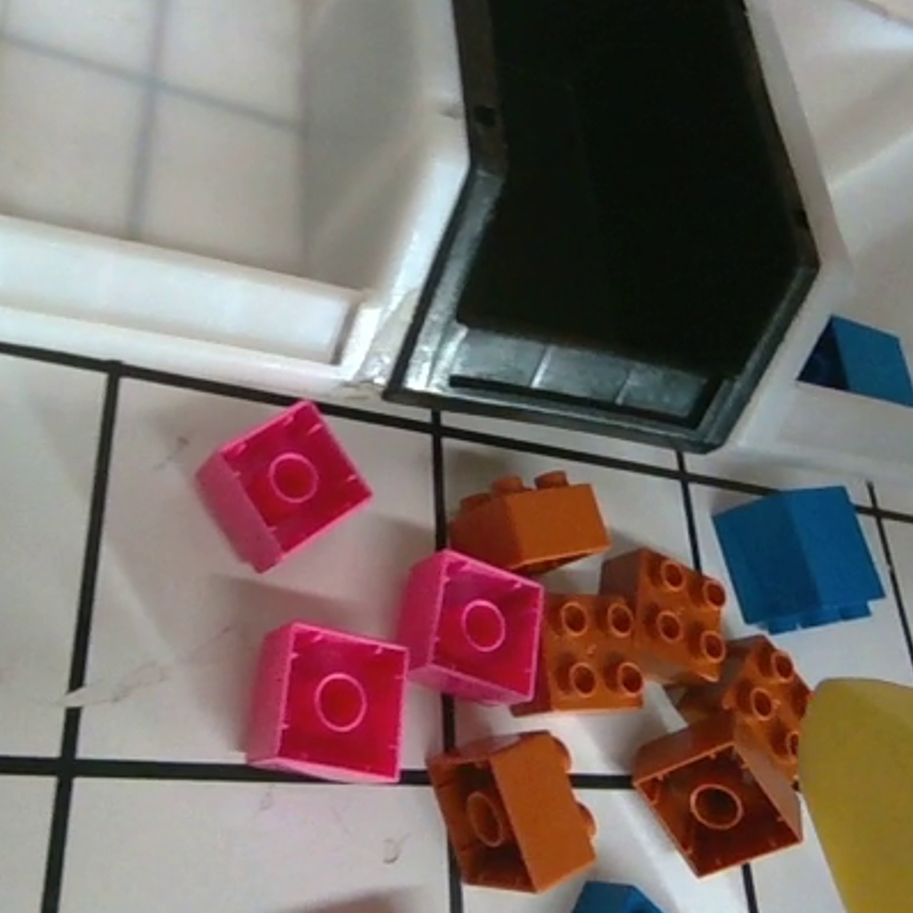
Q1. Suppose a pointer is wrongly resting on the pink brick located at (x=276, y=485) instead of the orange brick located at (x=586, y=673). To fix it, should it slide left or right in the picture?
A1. Right

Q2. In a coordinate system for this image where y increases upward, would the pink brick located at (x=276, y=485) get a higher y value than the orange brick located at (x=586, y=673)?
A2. Yes

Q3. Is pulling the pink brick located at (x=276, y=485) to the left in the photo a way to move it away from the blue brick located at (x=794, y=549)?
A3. Yes

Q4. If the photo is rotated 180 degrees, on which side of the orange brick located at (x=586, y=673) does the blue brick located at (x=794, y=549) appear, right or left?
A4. Left

